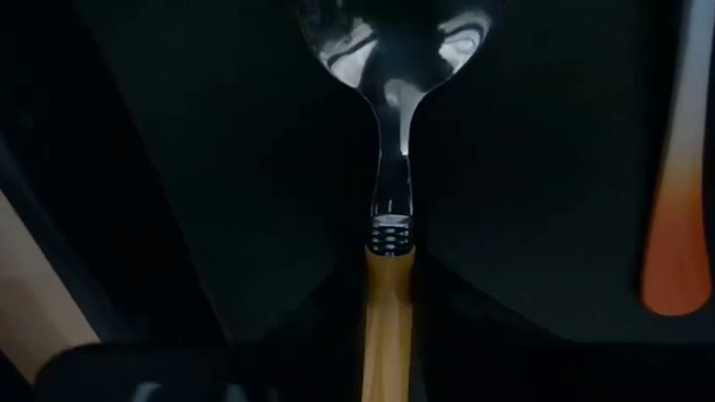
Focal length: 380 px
### Tell me how far into the scene the spoon located at [390, 166] sits, measured from the camera. No need to be exact. Tell me briefly.
Close to 94 mm.

### i need the depth for point [614, 102]
No need to be exact. Tell me briefly.
Its depth is about 91 mm.

### From the camera, how far is point [641, 178]? No need to be exact. Tell me briefly.
Roughly 99 mm from the viewpoint.

### Find the depth of point [466, 156]. No need to be exact. Tell me briefly.
The depth is 97 mm.

### How far does the camera sit from point [322, 169]? No need to be exact. Tell me briefly.
99 mm or so.

### What depth does the camera see point [321, 51] at? No need to be exact. Tell me briefly.
82 mm, roughly.

### the depth at point [600, 66]? No need to be exact. Tell me briefly.
It's 87 mm away.

### If I'm looking through this camera, how far away is point [444, 212]? No need to be exact. Tell me briefly.
Its depth is about 104 mm.

